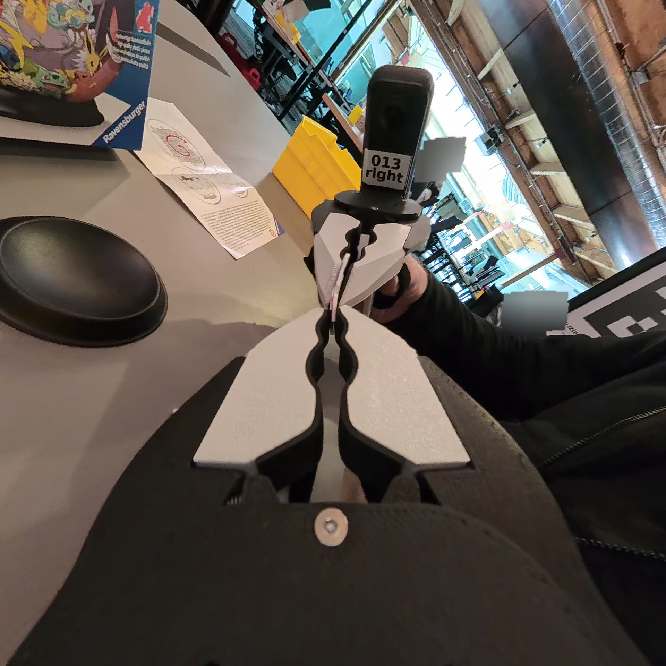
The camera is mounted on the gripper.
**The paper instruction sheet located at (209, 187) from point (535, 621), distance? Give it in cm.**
38.6 cm.

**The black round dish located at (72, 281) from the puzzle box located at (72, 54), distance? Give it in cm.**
14.2 cm.

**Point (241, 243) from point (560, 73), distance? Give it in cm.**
445.2 cm.

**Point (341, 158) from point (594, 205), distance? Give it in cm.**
444.9 cm.

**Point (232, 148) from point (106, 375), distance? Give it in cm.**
41.8 cm.

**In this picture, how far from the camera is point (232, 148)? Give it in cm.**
43.3 cm.

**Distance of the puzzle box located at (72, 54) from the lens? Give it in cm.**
16.9 cm.

